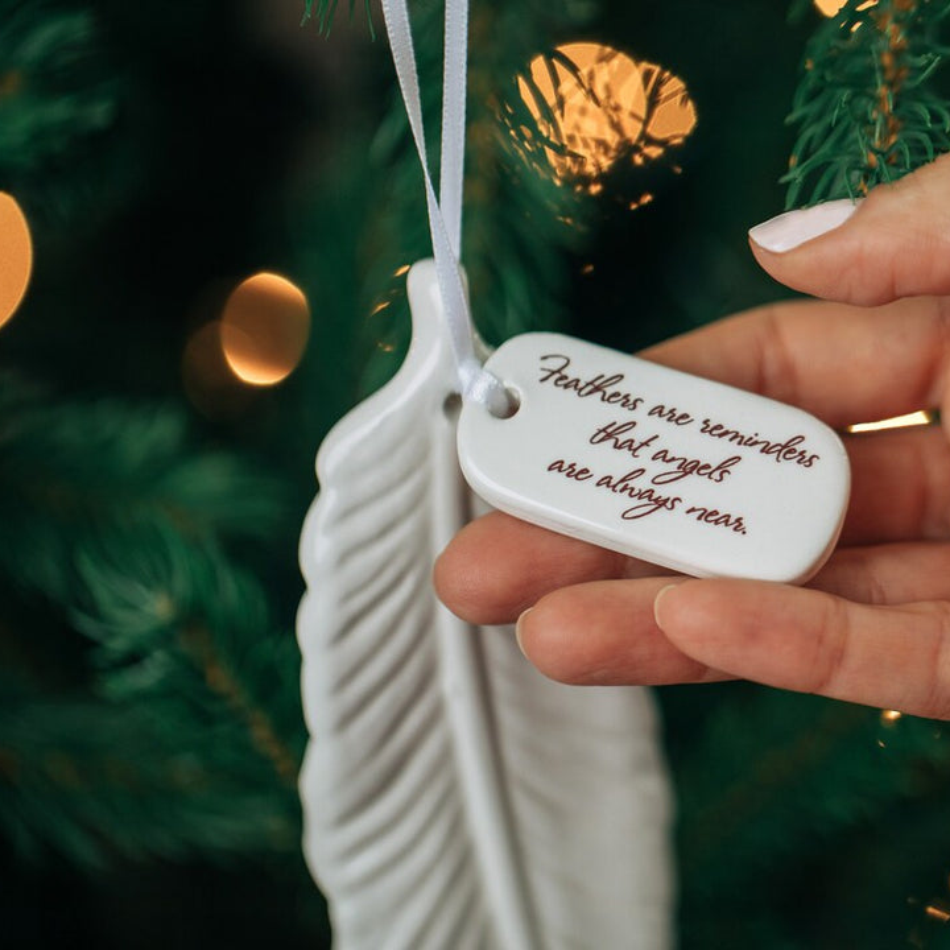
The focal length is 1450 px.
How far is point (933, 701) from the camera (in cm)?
17.4
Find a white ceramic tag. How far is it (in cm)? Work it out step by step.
Position in the image: (657, 462)
Edges: (466, 408), (843, 516)
Apparent size = sqrt((843 - 466)^2 + (516 - 408)^2) = 392 px
Real size: about 4.8 cm
Distance = focal length * real size / apparent size = 1450 * 4.8 / 392 = 17.8 cm
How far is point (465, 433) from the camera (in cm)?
17.4
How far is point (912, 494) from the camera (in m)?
0.202
